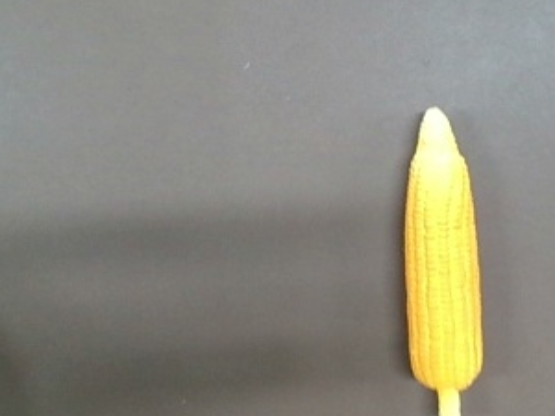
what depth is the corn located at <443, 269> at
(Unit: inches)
Roughly 17.4 in from the viewpoint.
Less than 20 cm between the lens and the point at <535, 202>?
nope
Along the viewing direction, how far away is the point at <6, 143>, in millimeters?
Its depth is about 519 mm.
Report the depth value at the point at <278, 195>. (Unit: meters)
Close to 0.492 m.
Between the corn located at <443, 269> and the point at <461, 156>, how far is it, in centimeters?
Straight line: 7.9 cm.
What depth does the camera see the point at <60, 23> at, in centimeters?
The depth is 50.2 cm.
